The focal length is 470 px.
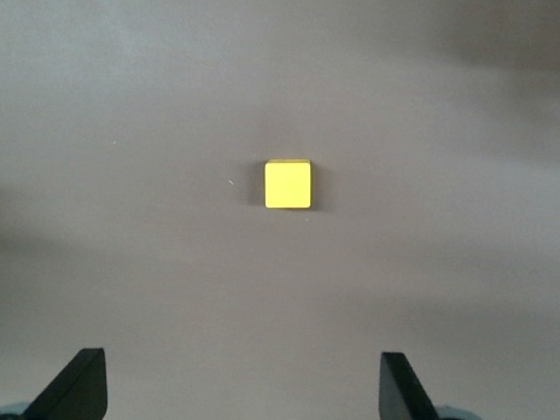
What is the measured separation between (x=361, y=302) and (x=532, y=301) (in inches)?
8.22

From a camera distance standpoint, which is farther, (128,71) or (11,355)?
(11,355)

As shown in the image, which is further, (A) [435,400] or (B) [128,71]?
(A) [435,400]

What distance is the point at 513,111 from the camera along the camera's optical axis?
0.53 m

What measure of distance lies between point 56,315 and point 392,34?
1.791 ft

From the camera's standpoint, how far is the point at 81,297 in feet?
1.98

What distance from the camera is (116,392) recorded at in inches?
24.68

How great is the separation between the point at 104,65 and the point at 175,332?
34.2cm

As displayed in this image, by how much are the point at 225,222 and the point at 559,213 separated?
0.40m

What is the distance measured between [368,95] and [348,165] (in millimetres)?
84

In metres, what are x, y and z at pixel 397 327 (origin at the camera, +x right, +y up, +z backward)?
(0.147, -0.147, -0.588)

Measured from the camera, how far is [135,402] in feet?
2.06

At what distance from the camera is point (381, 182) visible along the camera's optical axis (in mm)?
555

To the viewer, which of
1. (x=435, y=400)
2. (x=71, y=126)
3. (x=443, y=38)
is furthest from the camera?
(x=435, y=400)

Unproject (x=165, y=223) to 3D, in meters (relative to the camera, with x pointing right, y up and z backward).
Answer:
(-0.141, -0.017, -0.579)

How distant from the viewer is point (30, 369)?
0.63 m

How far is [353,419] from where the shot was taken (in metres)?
0.62

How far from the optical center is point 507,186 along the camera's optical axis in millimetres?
548

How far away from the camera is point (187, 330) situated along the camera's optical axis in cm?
60.4

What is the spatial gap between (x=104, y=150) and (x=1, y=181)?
0.14 meters

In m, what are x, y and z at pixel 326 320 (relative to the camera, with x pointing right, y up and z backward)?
(0.058, -0.138, -0.592)

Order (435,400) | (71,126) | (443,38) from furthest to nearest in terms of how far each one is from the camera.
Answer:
(435,400) → (71,126) → (443,38)

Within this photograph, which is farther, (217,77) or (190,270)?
(190,270)
